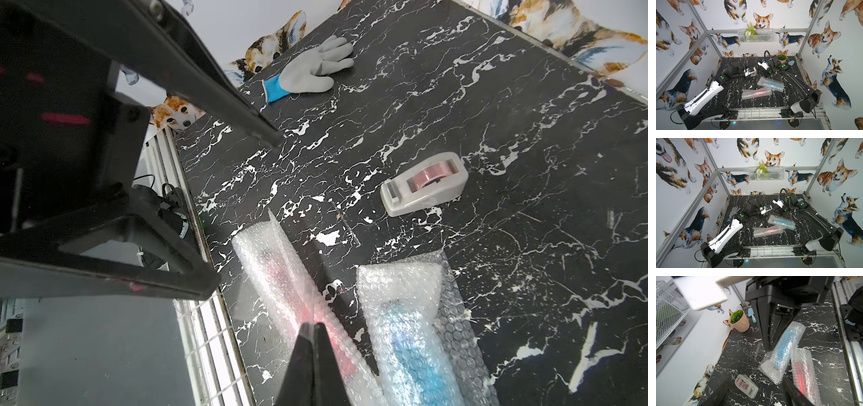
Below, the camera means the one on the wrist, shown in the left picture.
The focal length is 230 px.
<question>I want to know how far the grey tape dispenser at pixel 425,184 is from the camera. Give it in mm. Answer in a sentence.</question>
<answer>The grey tape dispenser at pixel 425,184 appears at a camera distance of 332 millimeters.</answer>
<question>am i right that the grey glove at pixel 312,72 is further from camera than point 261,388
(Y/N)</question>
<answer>Y</answer>
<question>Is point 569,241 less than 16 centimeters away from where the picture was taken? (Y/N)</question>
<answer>N</answer>
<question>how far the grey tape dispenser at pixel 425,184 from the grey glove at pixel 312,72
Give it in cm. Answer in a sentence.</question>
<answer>The distance of the grey tape dispenser at pixel 425,184 from the grey glove at pixel 312,72 is about 35.7 centimeters.</answer>
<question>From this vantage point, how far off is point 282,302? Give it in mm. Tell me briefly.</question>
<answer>The depth of point 282,302 is 324 millimeters.</answer>
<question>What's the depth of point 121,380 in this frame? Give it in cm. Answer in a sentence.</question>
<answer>In this image, the depth of point 121,380 is roughly 41.9 centimeters.</answer>
